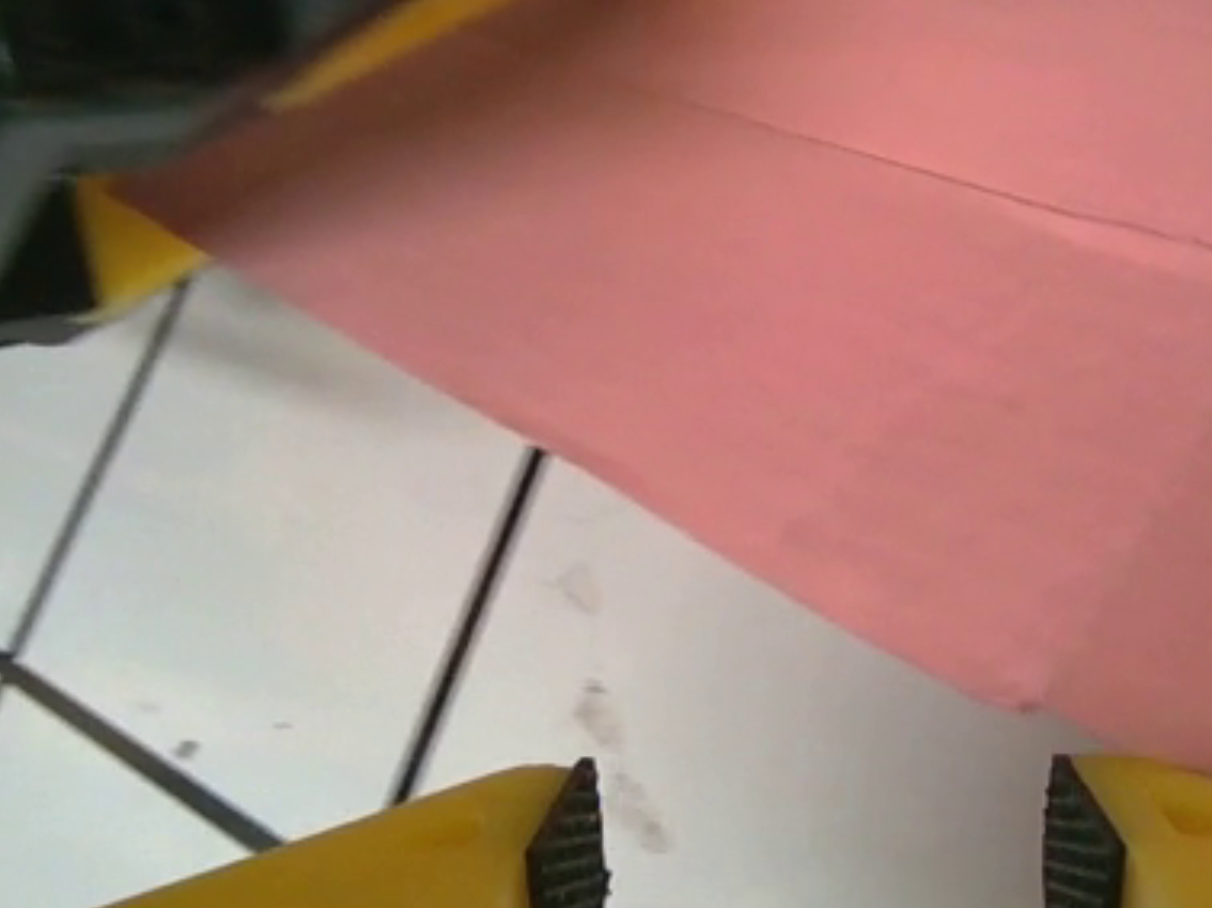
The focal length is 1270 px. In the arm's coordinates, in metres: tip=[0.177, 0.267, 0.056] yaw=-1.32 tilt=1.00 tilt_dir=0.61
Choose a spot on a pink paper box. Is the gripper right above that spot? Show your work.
Pink paper box: pixel (963, 219)
Where the gripper would land: (1035, 860)
Error right in the image ~ 0.013 m (measured in the arm's xy plane; from this camera angle, the point appears left of the landing spot)
Error up in the image ~ 0.050 m
Image right, in the arm's axes = (cos(yaw), sin(yaw)) = (cos(-1.32), sin(-1.32)) = (0.248, -0.969)
Image up, in the arm's axes = (-sin(yaw), cos(yaw)) = (0.969, 0.248)
Move = error right * image right + error up * image up = 0.013 * (0.248, -0.969) + 0.050 * (0.969, 0.248) = (0.052, 0.000) m
New position = tip + move = (0.177, 0.267) + (0.052, 0.000) = (0.229, 0.267) m
Distance to move = sqrt(0.052**2 + 0.000**2) = 0.052 m
Lined up (within 0.02 m)? 0.052 >= 0.02, so no
